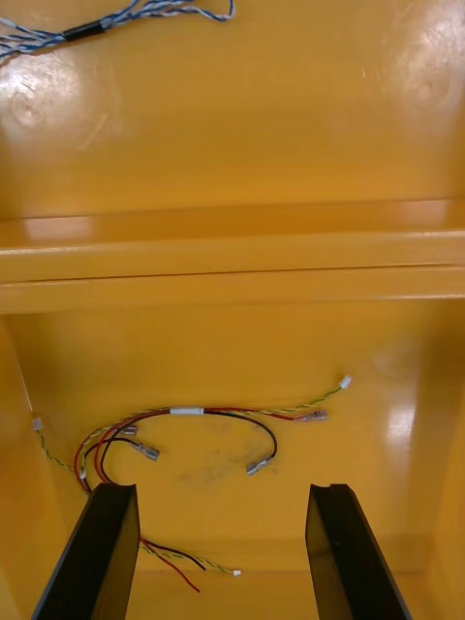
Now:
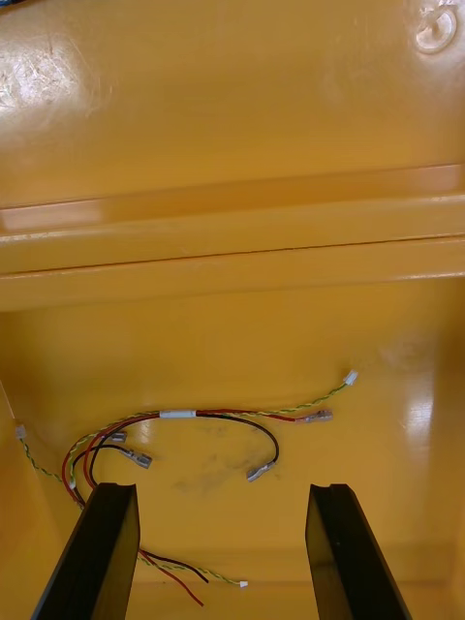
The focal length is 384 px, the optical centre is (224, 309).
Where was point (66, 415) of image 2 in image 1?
[82, 409]
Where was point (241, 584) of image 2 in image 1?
[235, 573]
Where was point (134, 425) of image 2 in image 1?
[145, 420]
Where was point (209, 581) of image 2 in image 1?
[206, 569]
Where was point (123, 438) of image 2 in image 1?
[134, 432]
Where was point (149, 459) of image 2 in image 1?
[157, 452]
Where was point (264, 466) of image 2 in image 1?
[263, 461]
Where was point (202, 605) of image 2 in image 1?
[199, 592]
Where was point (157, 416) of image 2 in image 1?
[167, 412]
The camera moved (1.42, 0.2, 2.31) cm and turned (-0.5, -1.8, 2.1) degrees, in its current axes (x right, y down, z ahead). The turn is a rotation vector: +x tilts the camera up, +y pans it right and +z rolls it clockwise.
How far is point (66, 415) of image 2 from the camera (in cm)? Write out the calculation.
In image 1: (82, 409)
Lens distortion: small
Corrected for the turn = (82, 409) rotated by (0.5, 1.8, -2.1) degrees = (99, 409)
Disparity in x = 99 - 66 = 33 px
Pixels from centre = 99 - 224 = -125 px
Depth = (focal length * move right - pixels from centre * move ahead) / disparity = (384 * 1.42 - (-125) * 2.31) / 33 = (545.28 - (-288.75)) / 33 = 834.03 / 33 = 25.3 cm
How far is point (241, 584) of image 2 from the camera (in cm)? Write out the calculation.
In image 1: (235, 573)
Lens distortion: small
Corrected for the turn = (235, 573) rotated by (0.5, 1.8, -2.1) degrees = (257, 568)
Disparity in x = 257 - 241 = 16 px
Pixels from centre = 257 - 224 = 33 px
Depth = (focal length * move right - pixels from centre * move ahead) / disparity = (384 * 1.42 - 33 * 2.31) / 16 = (545.28 - 76.23) / 16 = 469.05 / 16 = 29.3 cm
